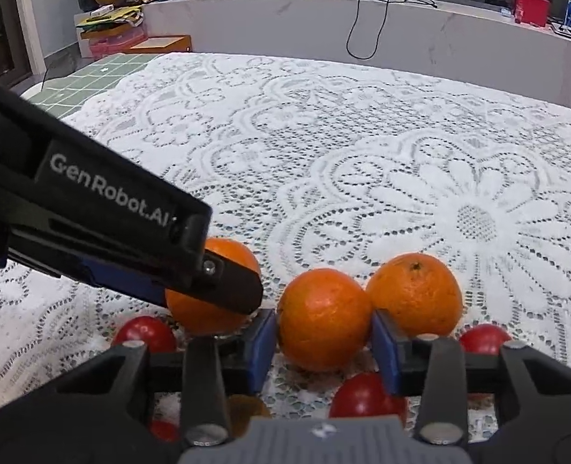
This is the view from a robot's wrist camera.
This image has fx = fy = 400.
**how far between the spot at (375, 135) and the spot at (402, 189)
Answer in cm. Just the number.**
8.2

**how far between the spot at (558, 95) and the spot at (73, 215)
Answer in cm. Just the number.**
174.3

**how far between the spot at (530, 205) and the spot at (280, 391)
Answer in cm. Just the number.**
21.6

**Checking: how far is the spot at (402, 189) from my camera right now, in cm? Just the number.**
27.2

